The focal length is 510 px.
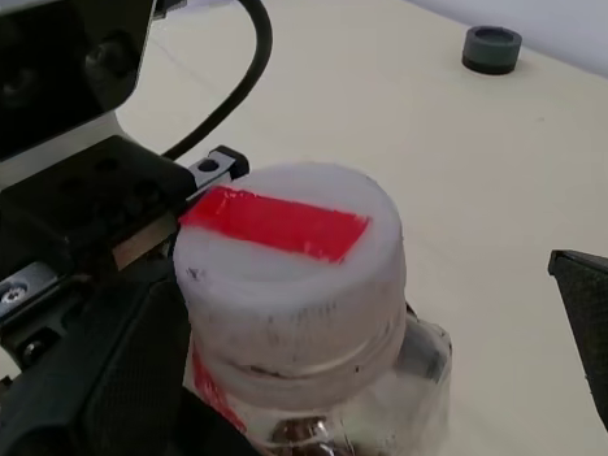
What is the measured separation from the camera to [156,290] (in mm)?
80

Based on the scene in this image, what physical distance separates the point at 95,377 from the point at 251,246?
3.7 cm

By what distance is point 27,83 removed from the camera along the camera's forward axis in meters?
0.101

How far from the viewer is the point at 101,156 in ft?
0.475

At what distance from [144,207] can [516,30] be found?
0.649 metres

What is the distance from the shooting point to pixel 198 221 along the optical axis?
102 mm

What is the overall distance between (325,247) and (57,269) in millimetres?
73

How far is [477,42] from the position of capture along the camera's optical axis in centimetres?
56.7

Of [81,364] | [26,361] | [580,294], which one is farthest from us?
[26,361]

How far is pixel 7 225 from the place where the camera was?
0.136 meters

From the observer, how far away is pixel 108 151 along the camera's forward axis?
0.147 m

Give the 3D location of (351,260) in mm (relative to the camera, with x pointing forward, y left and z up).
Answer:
(88, -8, -5)

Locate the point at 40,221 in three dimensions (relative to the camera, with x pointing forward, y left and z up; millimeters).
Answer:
(127, 63, 2)

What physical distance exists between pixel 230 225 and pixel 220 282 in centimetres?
1.4

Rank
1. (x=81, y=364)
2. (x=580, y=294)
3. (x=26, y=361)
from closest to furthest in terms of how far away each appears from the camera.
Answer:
1. (x=81, y=364)
2. (x=580, y=294)
3. (x=26, y=361)

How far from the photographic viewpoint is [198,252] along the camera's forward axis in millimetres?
95

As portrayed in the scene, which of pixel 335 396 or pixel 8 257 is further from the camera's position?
pixel 8 257

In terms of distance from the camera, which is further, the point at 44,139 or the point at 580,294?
the point at 44,139

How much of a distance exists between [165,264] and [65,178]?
70mm

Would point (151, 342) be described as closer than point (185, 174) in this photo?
Yes

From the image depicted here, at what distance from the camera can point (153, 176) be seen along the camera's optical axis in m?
0.141

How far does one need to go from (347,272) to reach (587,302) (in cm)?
4.2

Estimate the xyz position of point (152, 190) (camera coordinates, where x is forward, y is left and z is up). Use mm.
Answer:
(139, 40, 10)
